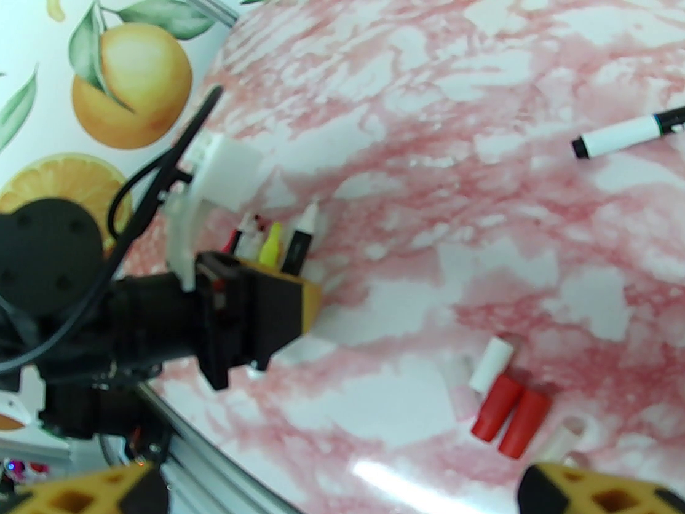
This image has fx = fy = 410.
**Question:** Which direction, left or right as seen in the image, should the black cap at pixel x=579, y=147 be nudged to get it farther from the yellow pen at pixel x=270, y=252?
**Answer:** right

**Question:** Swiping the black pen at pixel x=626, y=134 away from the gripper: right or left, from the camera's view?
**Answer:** right

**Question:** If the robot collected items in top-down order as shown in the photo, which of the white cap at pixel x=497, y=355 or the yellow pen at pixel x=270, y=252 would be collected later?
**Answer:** the white cap

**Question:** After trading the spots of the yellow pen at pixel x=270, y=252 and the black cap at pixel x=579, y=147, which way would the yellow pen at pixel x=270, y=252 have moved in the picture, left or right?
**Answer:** right

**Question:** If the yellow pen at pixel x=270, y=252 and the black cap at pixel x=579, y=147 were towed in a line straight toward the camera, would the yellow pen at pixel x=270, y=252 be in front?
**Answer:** no

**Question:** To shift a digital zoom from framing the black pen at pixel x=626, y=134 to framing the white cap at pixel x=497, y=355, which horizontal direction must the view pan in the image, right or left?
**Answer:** left

